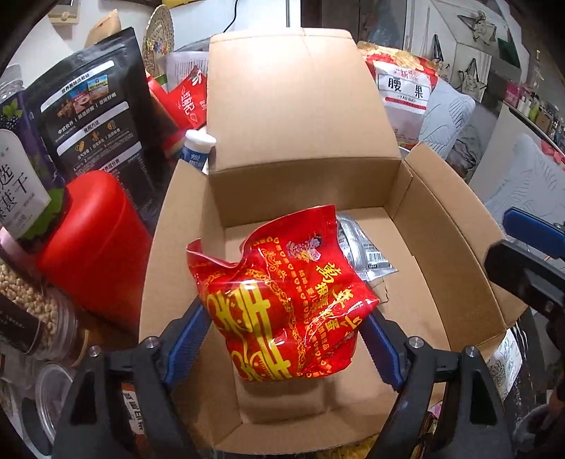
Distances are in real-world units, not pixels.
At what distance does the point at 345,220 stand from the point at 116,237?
0.200 metres

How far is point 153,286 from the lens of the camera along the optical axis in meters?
0.103

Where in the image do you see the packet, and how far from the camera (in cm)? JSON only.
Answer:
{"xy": [363, 254], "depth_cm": 18.2}

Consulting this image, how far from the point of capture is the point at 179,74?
30.3 cm

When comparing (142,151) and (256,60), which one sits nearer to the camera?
(142,151)

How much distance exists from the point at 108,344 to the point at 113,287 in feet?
0.198

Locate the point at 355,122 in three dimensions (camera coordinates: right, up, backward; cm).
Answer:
(8.8, 13.0, -23.1)

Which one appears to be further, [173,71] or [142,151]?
[173,71]

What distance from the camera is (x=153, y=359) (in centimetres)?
5.9

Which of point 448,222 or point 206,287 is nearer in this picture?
point 206,287

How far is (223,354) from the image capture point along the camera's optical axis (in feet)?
0.485

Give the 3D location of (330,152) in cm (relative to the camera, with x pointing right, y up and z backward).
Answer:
(5.3, 8.5, -22.6)

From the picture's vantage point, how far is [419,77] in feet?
0.864

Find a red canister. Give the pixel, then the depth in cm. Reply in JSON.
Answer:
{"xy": [94, 240], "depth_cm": 9.9}

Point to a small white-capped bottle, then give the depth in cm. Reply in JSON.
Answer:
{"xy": [197, 148], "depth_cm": 19.2}

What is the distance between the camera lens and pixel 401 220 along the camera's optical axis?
26.0 centimetres

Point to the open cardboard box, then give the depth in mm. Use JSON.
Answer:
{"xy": [417, 219], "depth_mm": 227}

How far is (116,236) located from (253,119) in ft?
0.596

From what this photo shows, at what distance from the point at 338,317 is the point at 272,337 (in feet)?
0.104

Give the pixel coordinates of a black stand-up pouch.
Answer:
(94, 116)

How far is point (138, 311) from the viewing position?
0.148m

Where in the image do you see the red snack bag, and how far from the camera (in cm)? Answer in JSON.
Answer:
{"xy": [282, 307], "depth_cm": 8.4}

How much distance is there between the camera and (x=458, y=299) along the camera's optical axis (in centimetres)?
15.8
